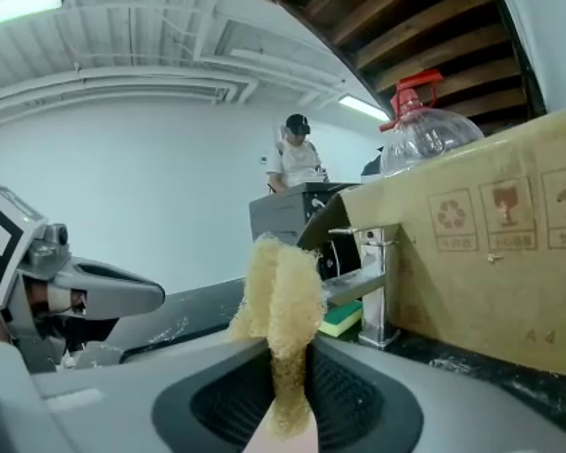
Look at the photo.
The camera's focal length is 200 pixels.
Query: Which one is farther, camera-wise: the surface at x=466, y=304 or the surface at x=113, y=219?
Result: the surface at x=113, y=219
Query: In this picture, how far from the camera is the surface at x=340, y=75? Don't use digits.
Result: seven feet
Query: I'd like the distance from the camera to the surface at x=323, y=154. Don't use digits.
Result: ten feet
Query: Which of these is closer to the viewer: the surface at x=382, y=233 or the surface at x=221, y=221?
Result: the surface at x=382, y=233
